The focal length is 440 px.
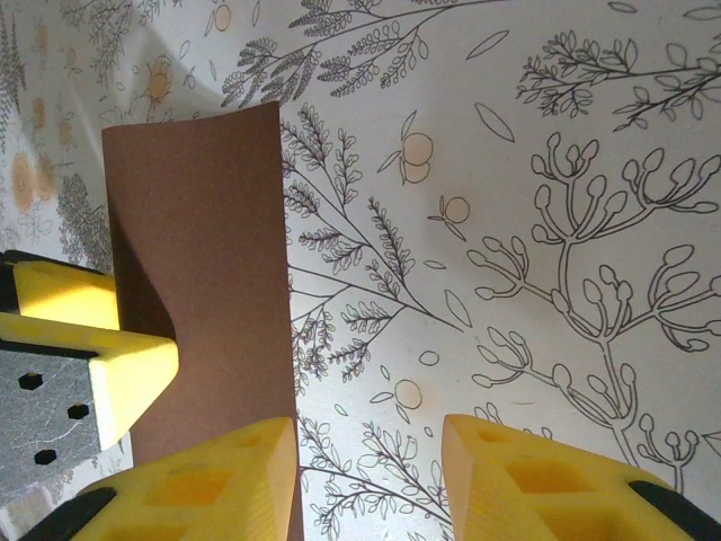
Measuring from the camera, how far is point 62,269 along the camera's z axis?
19.5 cm

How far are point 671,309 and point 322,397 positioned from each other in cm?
10.4

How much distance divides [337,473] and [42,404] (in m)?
0.096

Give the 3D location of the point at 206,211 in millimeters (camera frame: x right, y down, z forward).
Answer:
(-62, -23, 172)

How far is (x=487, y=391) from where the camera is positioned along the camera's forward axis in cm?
11.4

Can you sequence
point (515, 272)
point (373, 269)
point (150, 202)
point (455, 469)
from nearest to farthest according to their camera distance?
1. point (455, 469)
2. point (515, 272)
3. point (373, 269)
4. point (150, 202)

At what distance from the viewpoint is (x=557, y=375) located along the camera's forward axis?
0.104m

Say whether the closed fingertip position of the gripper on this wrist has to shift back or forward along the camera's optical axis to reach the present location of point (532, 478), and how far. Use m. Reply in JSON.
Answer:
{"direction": "back", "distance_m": 0.022}

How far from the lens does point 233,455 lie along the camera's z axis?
0.073m

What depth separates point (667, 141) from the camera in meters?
0.087

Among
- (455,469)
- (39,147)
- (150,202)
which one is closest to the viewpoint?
(455,469)

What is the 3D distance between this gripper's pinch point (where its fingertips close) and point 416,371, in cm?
3.7

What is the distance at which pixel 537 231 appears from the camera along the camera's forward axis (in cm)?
10.3

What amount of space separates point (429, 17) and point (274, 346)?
11.7 centimetres

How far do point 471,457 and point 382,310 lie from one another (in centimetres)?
6.4

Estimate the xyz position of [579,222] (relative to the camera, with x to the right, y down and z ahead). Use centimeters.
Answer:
(4.8, -1.1, 9.7)

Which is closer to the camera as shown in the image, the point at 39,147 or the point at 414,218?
the point at 414,218

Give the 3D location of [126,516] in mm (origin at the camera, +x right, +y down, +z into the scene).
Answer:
(-32, 33, 58)

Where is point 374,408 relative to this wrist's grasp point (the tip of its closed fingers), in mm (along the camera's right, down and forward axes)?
(2, 7, 43)

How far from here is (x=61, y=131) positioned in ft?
0.832

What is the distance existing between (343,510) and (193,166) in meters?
0.139

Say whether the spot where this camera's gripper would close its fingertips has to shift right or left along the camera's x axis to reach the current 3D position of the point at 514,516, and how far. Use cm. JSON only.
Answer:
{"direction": "right", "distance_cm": 1.8}

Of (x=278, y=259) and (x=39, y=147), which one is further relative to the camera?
(x=39, y=147)

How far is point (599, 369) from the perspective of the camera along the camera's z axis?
0.098m

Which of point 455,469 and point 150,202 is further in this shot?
point 150,202

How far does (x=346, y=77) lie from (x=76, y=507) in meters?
0.120

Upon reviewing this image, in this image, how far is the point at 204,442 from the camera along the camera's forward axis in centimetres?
18.3
